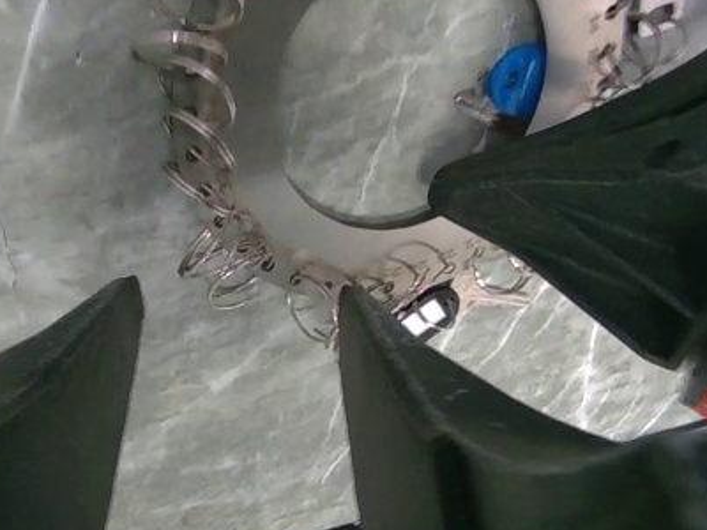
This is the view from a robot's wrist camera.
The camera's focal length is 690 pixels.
The blue-tagged key lies to the gripper's right.
From where the picture was taken, the blue-tagged key is about 8.3 inches away.
